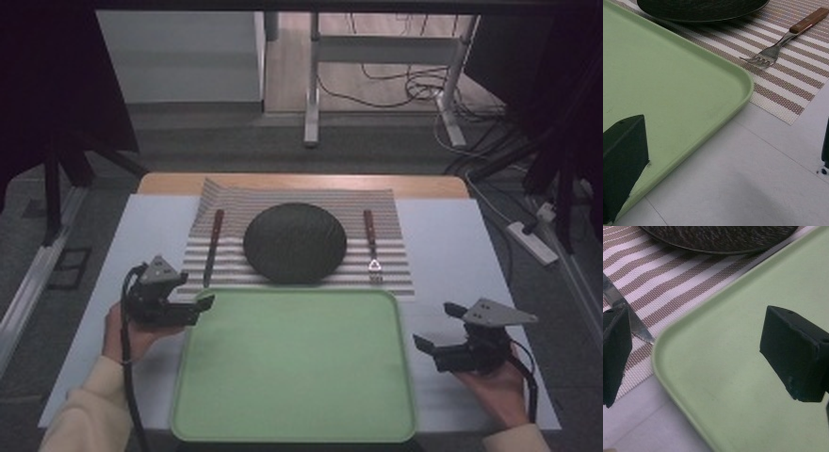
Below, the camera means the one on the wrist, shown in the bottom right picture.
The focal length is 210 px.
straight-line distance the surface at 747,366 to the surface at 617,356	4.1 inches
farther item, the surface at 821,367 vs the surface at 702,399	the surface at 702,399
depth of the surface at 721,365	6.4 inches
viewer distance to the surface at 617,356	3.4 inches
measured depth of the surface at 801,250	9.3 inches
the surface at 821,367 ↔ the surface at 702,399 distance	3.4 inches
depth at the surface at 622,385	5.7 inches
